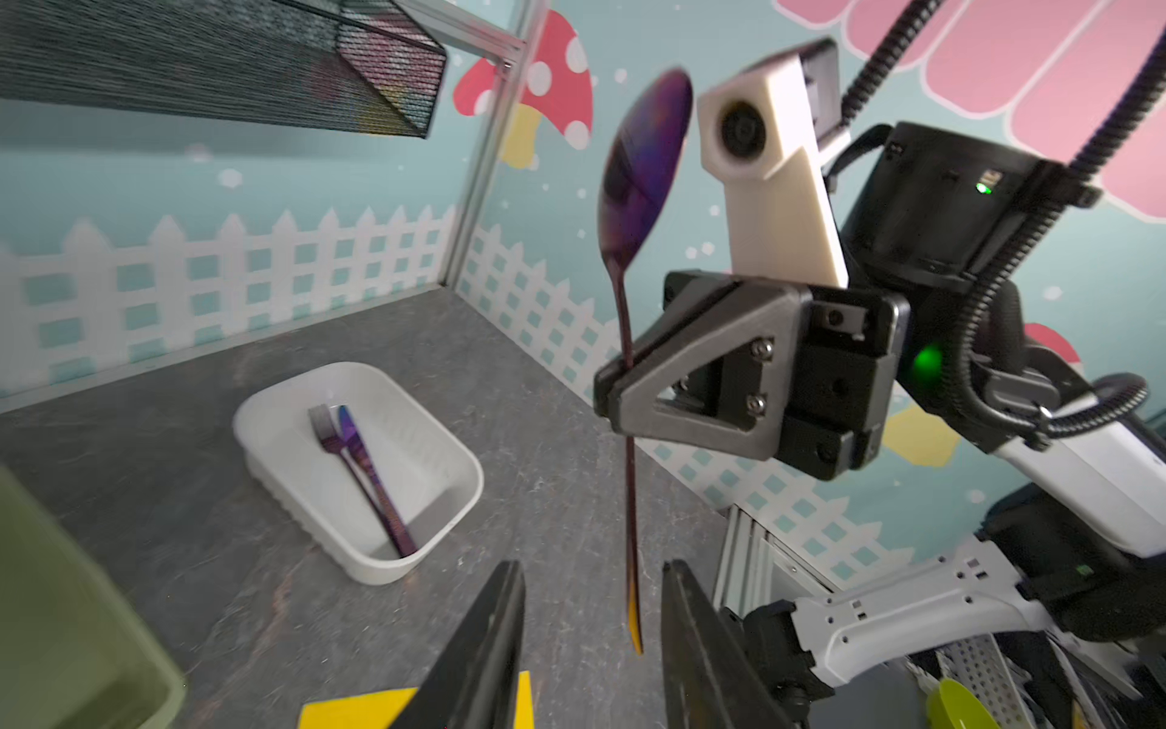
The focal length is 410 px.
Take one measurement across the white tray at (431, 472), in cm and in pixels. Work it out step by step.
Physical size ≈ 24.5 cm
Opposite edges: (280, 383), (438, 541)
Size in pixels = √((438 − 280)² + (541 − 383)²) = 223 px
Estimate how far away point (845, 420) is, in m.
0.15
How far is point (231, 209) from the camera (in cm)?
48.4
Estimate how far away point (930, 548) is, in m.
0.65
